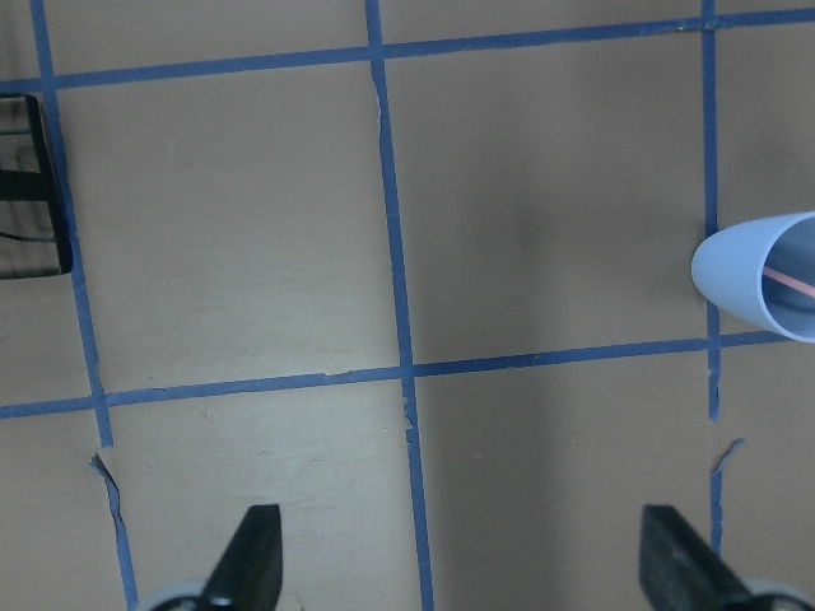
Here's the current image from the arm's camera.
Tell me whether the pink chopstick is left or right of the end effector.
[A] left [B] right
B
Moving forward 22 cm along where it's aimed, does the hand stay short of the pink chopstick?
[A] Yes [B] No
A
